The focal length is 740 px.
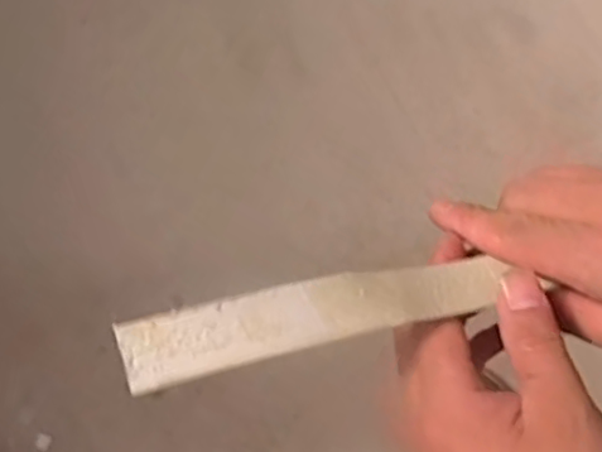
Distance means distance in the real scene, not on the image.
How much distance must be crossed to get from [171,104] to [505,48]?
0.594 m

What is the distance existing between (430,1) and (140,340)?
1.187 m

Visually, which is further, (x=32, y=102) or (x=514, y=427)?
(x=32, y=102)

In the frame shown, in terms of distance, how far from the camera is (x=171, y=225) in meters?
1.316

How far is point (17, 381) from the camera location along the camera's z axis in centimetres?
121.2

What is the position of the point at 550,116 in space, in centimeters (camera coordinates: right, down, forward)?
(43.6, -19.1, 127.0)

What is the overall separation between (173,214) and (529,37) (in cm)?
69.9

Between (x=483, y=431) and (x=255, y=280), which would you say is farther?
(x=255, y=280)

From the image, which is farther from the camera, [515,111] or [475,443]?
[515,111]

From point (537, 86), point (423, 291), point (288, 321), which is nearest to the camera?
point (288, 321)

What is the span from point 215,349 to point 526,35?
118.6cm

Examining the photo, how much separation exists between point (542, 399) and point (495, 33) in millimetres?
1137

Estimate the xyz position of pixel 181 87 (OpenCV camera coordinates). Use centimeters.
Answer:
(-20.9, -24.1, 131.0)

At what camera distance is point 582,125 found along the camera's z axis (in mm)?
1269

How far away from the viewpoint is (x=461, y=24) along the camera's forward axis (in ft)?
4.249

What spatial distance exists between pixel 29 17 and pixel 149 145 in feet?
0.945

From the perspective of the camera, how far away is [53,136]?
1293mm

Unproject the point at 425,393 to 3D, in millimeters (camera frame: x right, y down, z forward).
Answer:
(48, 64, 280)

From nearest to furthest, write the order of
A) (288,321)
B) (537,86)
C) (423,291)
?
(288,321), (423,291), (537,86)

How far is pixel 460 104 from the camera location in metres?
1.294

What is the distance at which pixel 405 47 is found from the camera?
130.4 centimetres

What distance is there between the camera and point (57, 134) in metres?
1.292

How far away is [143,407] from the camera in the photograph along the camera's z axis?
120.4cm
